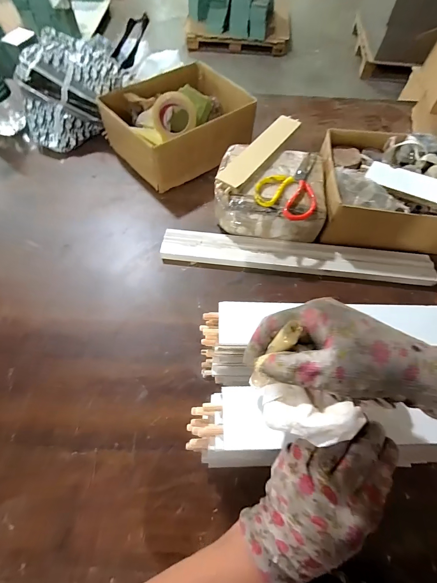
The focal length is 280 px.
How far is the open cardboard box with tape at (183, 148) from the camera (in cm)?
74.2
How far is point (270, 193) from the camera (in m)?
0.601
